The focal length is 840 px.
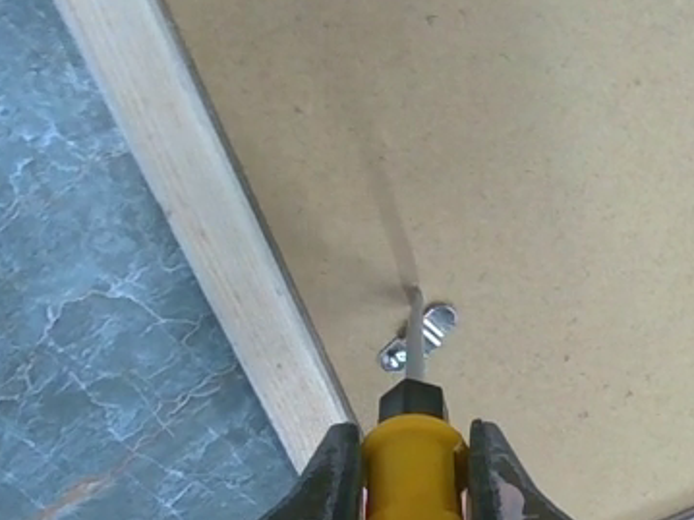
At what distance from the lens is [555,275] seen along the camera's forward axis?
0.199 metres

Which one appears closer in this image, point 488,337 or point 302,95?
point 302,95

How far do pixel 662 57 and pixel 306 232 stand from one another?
8.7 centimetres

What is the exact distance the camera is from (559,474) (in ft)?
0.735

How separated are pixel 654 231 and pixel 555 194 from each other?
28 millimetres

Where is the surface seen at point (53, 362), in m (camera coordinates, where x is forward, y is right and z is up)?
(0.204, -0.069, -0.025)

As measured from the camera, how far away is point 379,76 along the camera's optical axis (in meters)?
0.176

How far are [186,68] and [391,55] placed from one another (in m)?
0.041

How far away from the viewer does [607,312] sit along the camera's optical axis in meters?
0.205

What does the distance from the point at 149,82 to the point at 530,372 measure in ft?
0.371

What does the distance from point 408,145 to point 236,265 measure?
0.147ft

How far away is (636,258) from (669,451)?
64 mm

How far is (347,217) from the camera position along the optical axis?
7.38 inches

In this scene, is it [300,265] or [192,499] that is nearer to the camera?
[300,265]

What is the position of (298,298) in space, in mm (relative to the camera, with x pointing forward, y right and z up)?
(197, -11, -9)

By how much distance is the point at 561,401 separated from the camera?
0.703 feet

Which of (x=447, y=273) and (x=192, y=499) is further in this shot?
(x=192, y=499)

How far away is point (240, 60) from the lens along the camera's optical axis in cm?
17.2

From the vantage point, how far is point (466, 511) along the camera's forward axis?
109mm

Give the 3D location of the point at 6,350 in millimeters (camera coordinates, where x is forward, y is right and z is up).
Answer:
(201, -79, -22)

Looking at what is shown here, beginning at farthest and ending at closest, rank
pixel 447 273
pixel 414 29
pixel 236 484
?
1. pixel 236 484
2. pixel 447 273
3. pixel 414 29

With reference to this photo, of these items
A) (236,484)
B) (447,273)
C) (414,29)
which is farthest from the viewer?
(236,484)

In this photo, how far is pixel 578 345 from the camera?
0.207m
